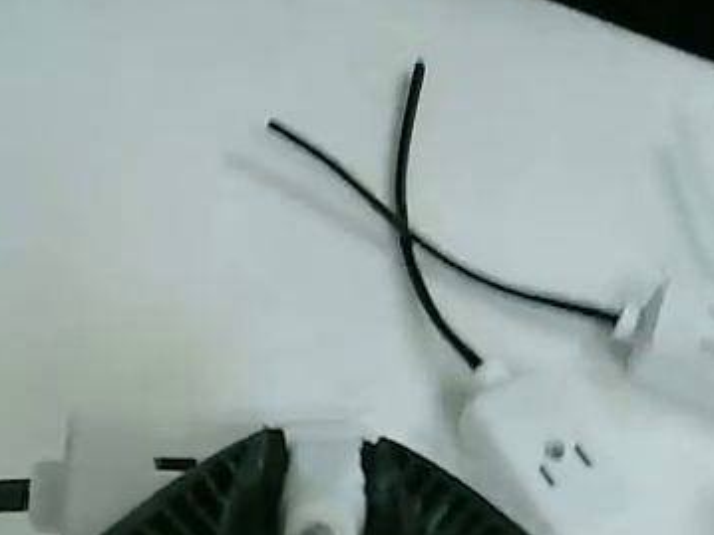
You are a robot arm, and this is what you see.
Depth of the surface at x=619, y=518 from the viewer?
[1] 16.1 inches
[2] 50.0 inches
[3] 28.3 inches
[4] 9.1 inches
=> 4
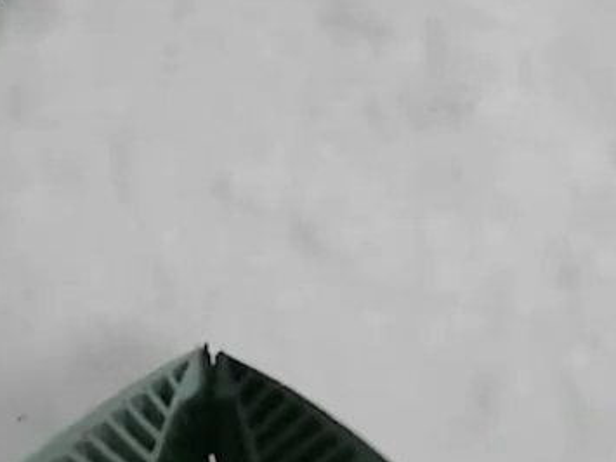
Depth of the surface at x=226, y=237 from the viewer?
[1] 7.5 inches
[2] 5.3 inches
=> 2
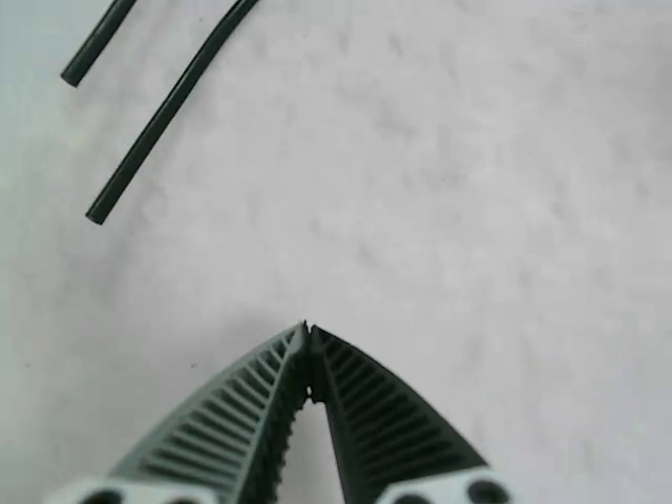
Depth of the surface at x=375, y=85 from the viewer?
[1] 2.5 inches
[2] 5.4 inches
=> 2
